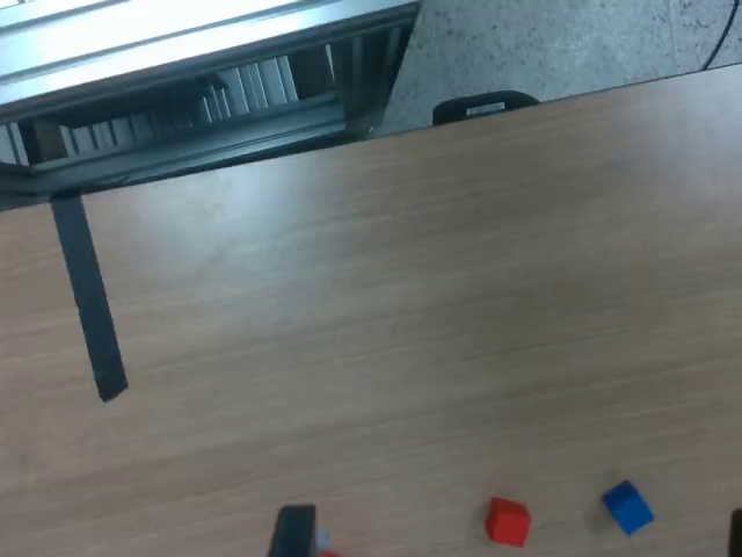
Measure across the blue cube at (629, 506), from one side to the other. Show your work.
Real size ≈ 2.6 cm
Edges: (614, 517), (643, 498)
Size in pixels = √((643 - 614)² + (517 - 498)²) = 35 px
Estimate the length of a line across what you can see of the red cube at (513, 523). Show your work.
Real size ≈ 3.2 cm
Edges: (487, 518), (529, 527)
Size in pixels = √((529 - 487)² + (527 - 518)²) = 43 px
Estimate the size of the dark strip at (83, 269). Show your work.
Real size ≈ 15.7 cm
Edges: (65, 197), (115, 397)
Size in pixels = √((115 - 65)² + (397 - 197)²) = 206 px
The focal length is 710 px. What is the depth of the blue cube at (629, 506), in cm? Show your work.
Distance from the camera = focal length · real size / size in pixels = 710 · 2.6 / 35 = 52.7 cm
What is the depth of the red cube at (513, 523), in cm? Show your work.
Distance from the camera = focal length · real size / size in pixels = 710 · 3.2 / 43 = 52.8 cm
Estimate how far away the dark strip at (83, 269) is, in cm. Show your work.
Distance from the camera = focal length · real size / size in pixels = 710 · 15.7 / 206 = 54.1 cm
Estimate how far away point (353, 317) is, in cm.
55.0
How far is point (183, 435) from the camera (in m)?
0.555
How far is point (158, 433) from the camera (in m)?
0.555
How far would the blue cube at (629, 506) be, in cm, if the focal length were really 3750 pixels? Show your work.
Distance from the camera = focal length · real size / size in pixels = 3750 · 2.6 / 35 = 278.6 cm
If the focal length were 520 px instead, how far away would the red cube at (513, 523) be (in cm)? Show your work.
Distance from the camera = focal length · real size / size in pixels = 520 · 3.2 / 43 = 38.7 cm
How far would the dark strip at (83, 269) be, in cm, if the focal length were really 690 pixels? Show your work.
Distance from the camera = focal length · real size / size in pixels = 690 · 15.7 / 206 = 52.6 cm
